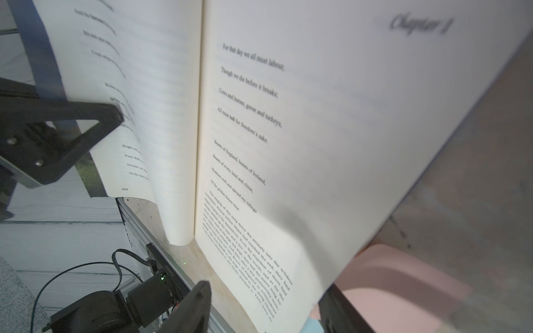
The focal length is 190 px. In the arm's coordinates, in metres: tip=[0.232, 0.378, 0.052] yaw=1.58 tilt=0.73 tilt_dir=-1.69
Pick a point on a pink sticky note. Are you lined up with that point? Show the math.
Pink sticky note: pixel (403, 282)
Spot straight below the gripper: (300, 245)
Error right in the image ≈ 0.052 m
Error up in the image ≈ 0.009 m, ignoring height (the point only appears below the landing spot because of the viewpoint)
Image right, in the arm's axes = (cos(yaw), sin(yaw)) = (cos(1.58), sin(1.58)) = (-0.009, 1.000)
Image up, in the arm's axes = (-sin(yaw), cos(yaw)) = (-1.000, -0.009)
Move = error right × image right + error up × image up = 0.052 × (-0.009, 1.000) + 0.009 × (-1.000, -0.009) = (-0.009, 0.052) m
Goal = tip + move = (0.232, 0.378) + (-0.009, 0.052) = (0.223, 0.430) m
Length of the move = √((-0.009)² + 0.052²) = 0.053 m
Lined up (within 0.02 m)? 0.053 ≥ 0.02, so no
